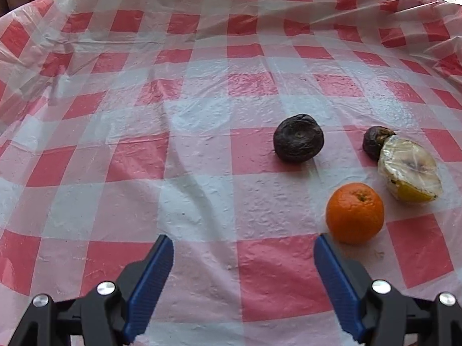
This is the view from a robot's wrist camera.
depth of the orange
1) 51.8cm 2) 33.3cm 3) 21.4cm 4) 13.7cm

4

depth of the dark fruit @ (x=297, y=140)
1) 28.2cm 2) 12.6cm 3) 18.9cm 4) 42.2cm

3

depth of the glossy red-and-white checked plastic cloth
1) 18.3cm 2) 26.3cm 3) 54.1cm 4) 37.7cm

2

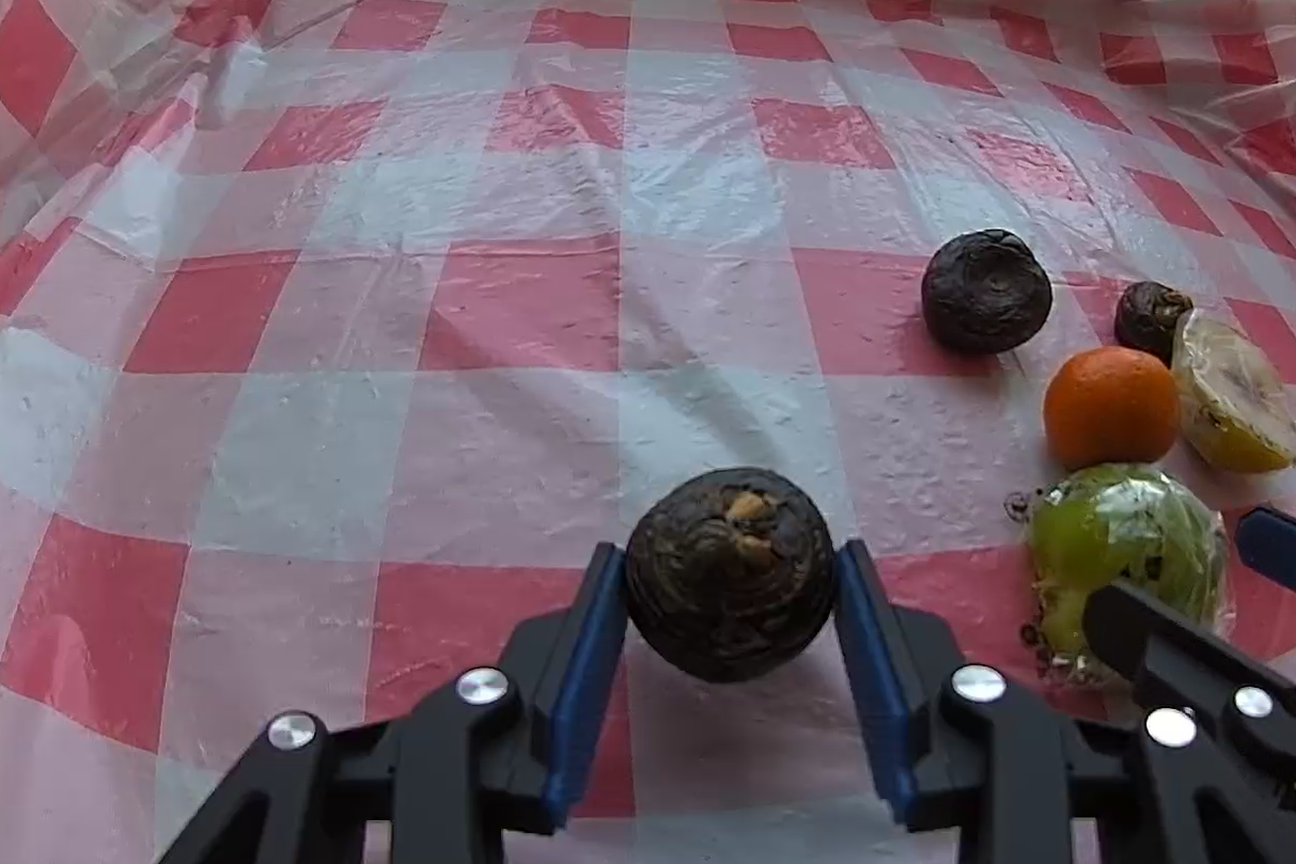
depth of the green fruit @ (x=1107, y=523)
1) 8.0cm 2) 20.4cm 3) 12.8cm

3

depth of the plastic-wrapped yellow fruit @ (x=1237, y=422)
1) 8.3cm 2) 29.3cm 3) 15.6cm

3

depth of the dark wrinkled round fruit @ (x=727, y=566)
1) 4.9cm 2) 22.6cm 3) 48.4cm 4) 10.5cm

4

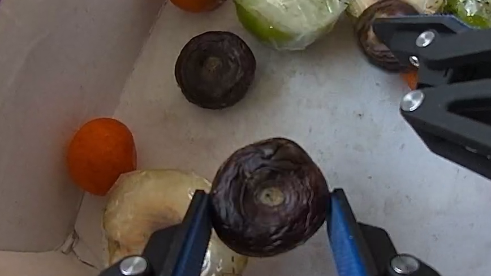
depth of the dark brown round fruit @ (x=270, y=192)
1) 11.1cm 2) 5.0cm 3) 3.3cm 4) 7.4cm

1

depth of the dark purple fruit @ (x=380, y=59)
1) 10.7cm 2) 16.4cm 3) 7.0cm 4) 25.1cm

2

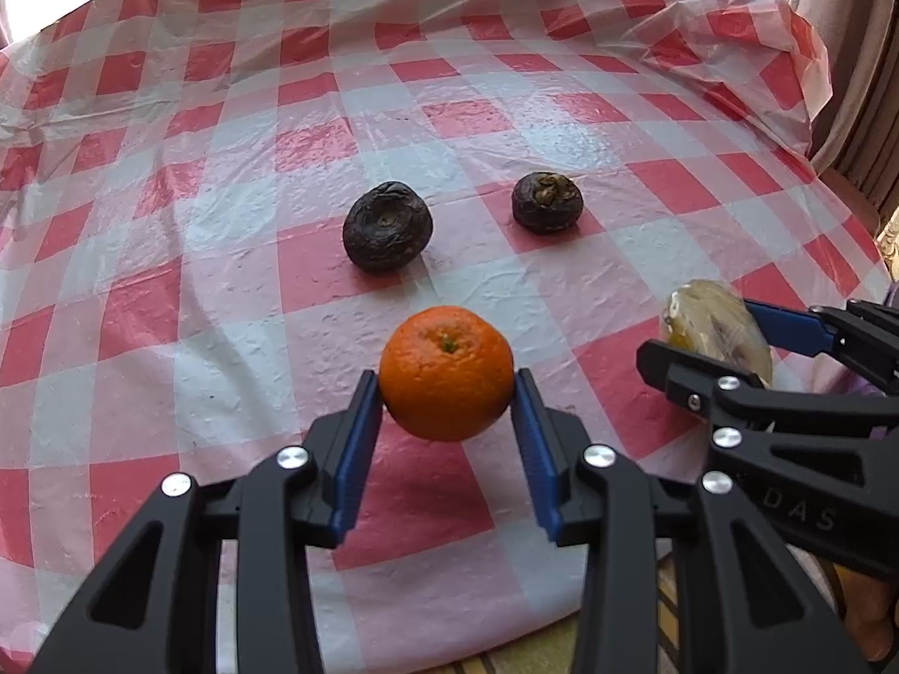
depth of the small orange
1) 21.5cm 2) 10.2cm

2

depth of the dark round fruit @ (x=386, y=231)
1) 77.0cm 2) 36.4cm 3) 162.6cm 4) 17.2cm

4

